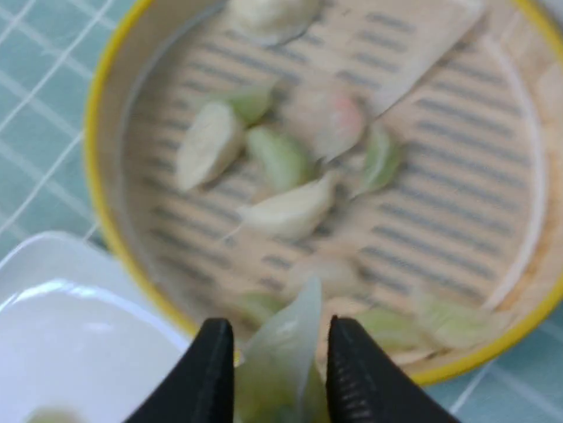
Which one is farther, camera-wise: the surface at (32, 68) or the surface at (223, 252)? Format: JSON
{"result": "surface at (32, 68)"}
How far does the camera sit from the surface at (523, 356)? Measure in centimetres. Format: JSON
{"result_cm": 31}
What's the range from the camera to the surface at (59, 28)? Measure in centimetres. Format: JSON
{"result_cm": 38}
If I'm looking through this camera, how far away is the surface at (109, 356)? Measure in centimetres. Format: JSON
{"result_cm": 33}
Can you tell how far the surface at (135, 400) is from the camera? Measure in centimetres. Format: JSON
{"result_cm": 33}
